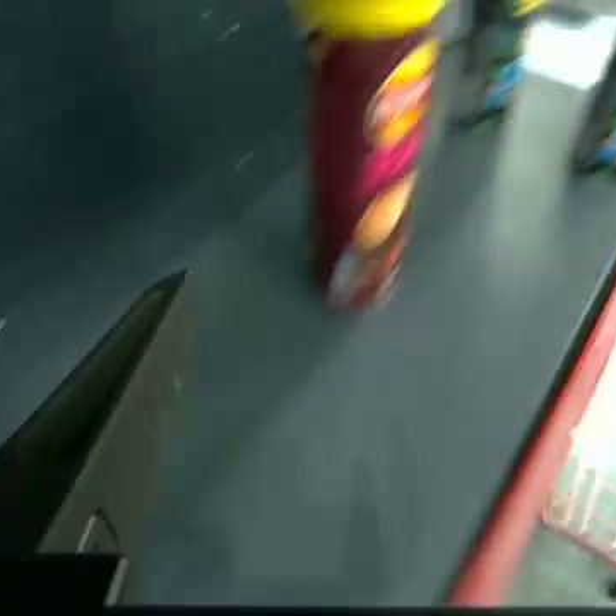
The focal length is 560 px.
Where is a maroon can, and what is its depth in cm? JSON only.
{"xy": [370, 74], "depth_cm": 26.7}
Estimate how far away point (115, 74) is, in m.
0.327
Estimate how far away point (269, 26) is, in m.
0.414
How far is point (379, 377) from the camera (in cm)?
36.8
